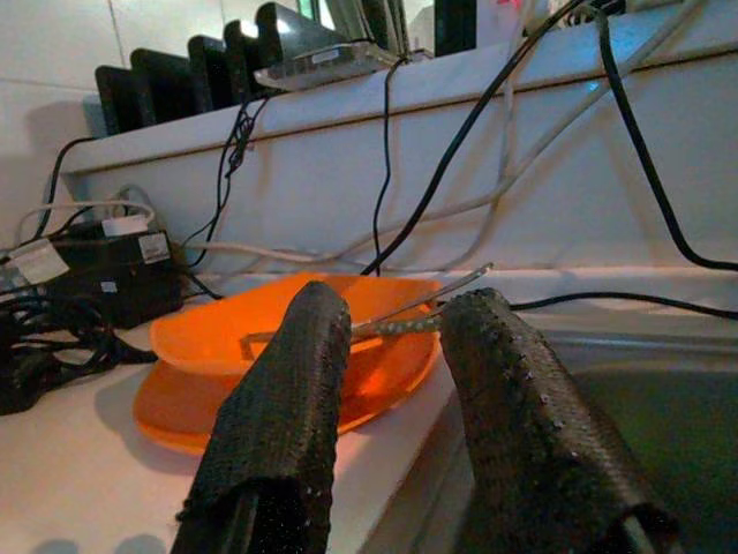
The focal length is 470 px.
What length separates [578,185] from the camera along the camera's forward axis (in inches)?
14.92

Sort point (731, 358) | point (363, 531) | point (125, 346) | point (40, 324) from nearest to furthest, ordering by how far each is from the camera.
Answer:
point (363, 531), point (731, 358), point (125, 346), point (40, 324)

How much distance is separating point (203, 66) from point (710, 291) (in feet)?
1.989

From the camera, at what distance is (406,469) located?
9.35 inches

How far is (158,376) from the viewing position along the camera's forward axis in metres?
0.359

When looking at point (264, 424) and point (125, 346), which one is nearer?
point (264, 424)

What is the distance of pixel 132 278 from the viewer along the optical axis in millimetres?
541

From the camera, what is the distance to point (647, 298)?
1.242ft

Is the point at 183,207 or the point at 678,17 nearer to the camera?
the point at 678,17

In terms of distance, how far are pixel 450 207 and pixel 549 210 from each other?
85 millimetres

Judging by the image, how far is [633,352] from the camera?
329 millimetres

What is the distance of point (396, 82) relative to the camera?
42.1cm

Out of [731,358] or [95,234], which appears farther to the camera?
[95,234]

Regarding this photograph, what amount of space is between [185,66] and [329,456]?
28.14 inches

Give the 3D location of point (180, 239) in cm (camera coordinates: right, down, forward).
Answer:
(-25.1, -4.2, 61.8)

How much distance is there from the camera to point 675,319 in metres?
0.362

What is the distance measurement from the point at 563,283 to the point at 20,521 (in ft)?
1.341

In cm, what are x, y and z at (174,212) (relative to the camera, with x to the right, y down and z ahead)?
(-25.8, -7.8, 61.7)

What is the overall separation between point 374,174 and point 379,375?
22.5 cm

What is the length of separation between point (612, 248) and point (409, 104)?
8.53 inches

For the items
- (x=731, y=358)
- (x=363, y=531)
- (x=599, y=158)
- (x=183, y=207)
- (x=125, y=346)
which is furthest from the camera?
(x=183, y=207)

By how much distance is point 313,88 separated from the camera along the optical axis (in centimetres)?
46.1

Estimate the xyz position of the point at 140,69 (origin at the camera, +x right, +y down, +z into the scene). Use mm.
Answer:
(-305, -269, 616)
